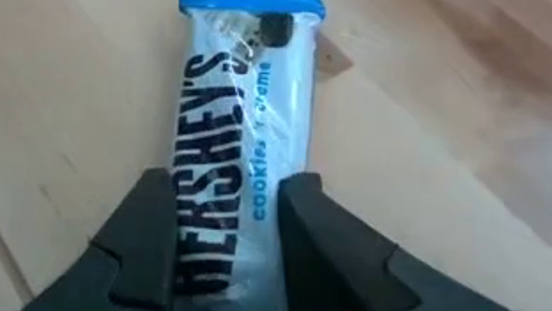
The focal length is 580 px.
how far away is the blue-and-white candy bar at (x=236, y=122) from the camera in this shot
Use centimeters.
About 10.5 centimeters.
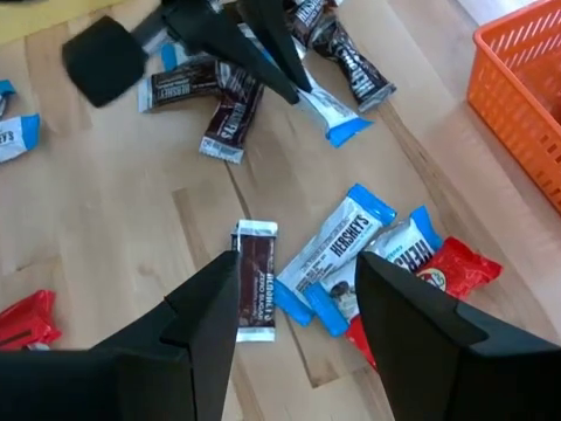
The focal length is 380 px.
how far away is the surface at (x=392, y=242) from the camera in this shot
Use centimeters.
About 23.5 centimeters.
